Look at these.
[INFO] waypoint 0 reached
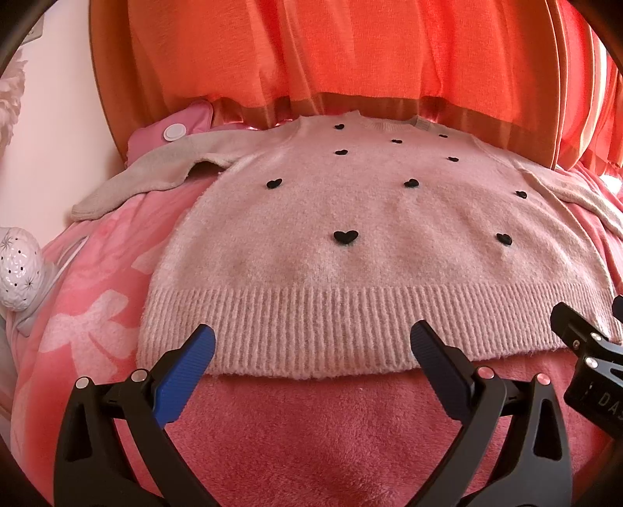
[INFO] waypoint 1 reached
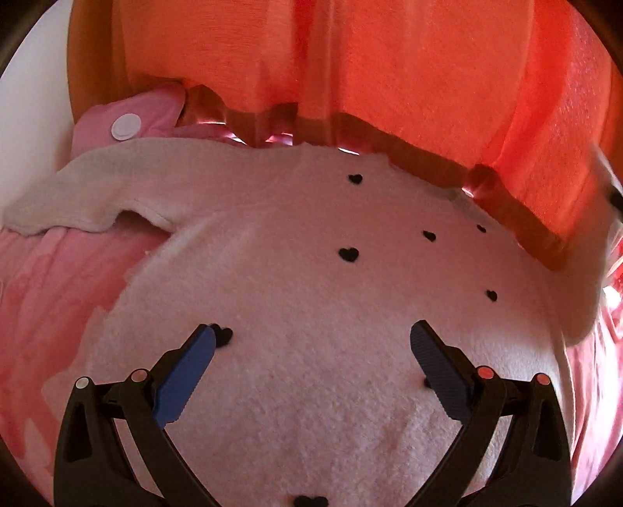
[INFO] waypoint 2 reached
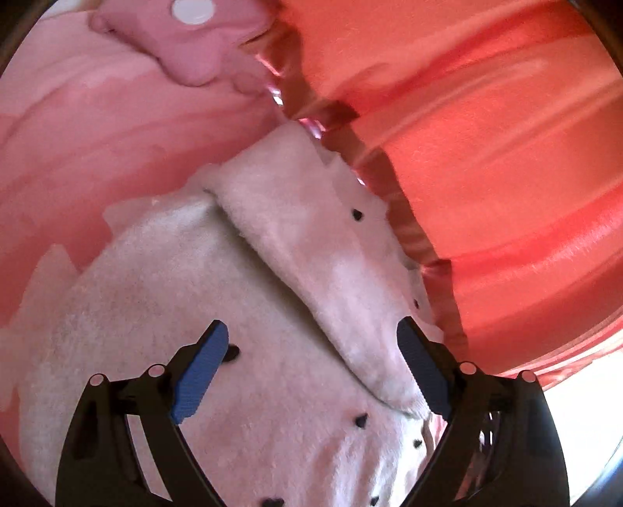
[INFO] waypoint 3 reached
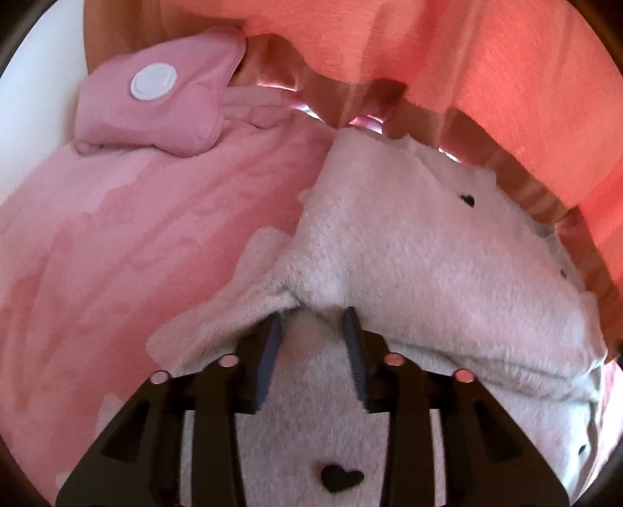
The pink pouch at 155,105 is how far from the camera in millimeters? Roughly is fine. 162 mm.
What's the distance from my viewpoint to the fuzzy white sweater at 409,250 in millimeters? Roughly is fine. 142 mm.
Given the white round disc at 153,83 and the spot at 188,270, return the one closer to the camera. The spot at 188,270.
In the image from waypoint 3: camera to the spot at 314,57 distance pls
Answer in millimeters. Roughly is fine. 172 mm.
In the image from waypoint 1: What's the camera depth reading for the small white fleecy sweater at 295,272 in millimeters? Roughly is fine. 191 mm.
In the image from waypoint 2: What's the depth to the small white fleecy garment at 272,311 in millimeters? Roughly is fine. 166 mm.
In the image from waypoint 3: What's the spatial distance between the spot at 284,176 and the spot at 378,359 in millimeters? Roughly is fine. 161 mm.
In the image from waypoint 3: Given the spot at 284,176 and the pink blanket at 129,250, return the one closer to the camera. The pink blanket at 129,250.
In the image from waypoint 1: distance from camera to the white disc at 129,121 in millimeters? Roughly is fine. 232 mm.
